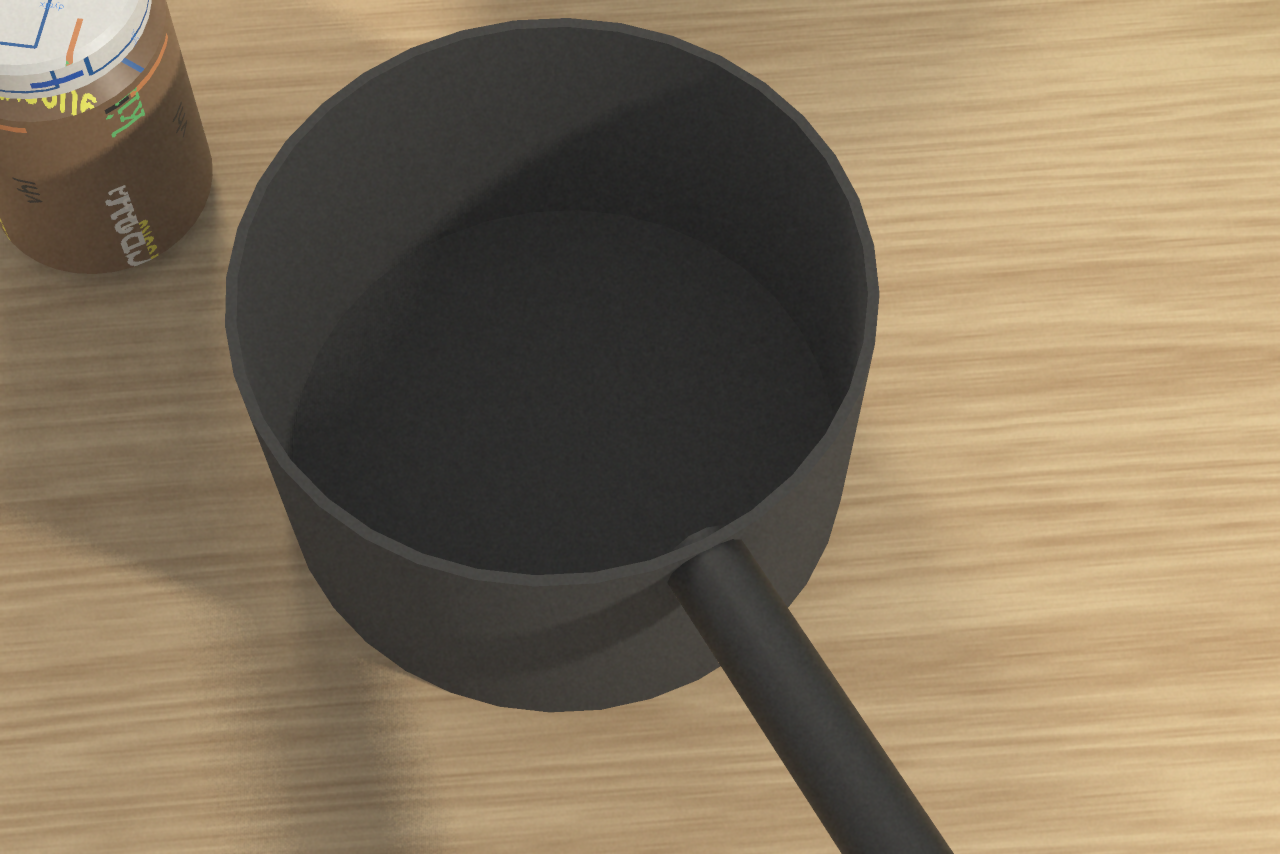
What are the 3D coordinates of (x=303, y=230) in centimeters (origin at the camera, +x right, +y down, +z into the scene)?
(-9.4, -5.5, 69.5)

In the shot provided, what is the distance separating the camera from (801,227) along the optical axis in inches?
27.66

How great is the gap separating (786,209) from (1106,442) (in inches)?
4.68

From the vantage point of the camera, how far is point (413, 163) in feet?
2.359

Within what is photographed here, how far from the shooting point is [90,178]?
70.7 centimetres

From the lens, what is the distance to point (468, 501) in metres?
0.719

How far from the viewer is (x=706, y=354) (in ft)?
2.429

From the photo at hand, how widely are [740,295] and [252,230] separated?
0.531ft

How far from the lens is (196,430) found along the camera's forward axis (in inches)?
28.92

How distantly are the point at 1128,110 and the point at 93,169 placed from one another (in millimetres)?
320

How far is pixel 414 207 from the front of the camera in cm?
73.7

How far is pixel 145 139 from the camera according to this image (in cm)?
70.8

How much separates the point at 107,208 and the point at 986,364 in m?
0.263

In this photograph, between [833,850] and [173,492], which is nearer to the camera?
[833,850]

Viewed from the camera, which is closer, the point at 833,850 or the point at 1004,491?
the point at 833,850

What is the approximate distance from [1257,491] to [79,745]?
344 millimetres

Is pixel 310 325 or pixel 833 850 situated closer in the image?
pixel 833 850

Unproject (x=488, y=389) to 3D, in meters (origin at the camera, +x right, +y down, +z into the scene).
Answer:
(-0.045, -0.011, 0.736)

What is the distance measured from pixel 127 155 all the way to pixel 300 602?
13.6cm

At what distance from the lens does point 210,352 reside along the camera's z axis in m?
0.746

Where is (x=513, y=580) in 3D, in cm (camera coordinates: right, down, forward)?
(-3.1, 3.8, 60.9)
